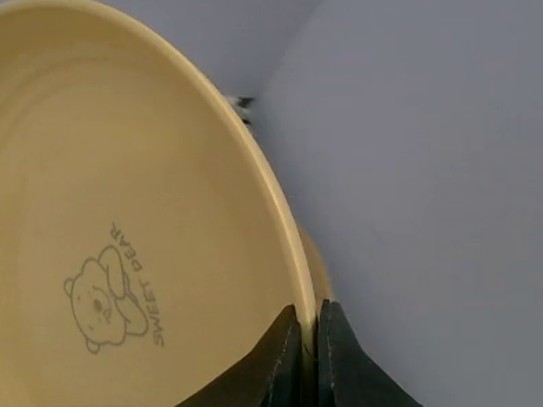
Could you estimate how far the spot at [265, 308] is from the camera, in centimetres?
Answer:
That's 16.2 cm.
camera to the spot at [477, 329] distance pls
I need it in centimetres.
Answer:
The camera is 51.0 cm from the spot at [477, 329].
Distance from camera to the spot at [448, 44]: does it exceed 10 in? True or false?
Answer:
True
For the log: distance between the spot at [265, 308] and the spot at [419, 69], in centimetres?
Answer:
Looks like 43.8 cm.
